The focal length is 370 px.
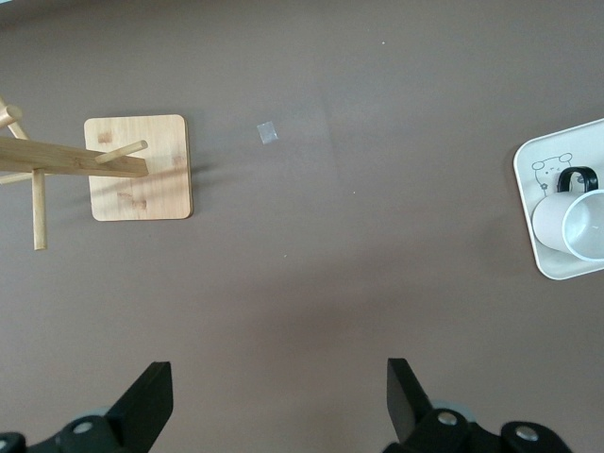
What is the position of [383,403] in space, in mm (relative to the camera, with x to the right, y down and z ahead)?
(128, 281, 592)

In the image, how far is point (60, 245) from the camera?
1.941 feet

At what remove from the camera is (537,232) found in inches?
21.39

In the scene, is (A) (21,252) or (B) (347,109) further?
(A) (21,252)

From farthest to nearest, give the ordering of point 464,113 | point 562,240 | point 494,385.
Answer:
point 494,385 → point 464,113 → point 562,240

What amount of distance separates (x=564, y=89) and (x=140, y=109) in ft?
2.08

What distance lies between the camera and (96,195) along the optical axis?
0.57m

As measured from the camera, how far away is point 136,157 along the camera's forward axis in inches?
22.01

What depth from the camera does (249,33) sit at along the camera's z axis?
0.54m

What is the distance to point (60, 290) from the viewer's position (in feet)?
1.97

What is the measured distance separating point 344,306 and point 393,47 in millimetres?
397

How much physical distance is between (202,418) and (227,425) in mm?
44

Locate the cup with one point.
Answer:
(572,221)

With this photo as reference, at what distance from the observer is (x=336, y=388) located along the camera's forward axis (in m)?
0.59

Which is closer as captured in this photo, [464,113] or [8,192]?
[464,113]

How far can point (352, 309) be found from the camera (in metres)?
0.58

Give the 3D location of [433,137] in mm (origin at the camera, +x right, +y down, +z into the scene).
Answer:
(192, -140, 545)

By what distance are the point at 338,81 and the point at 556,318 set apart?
49.7 cm
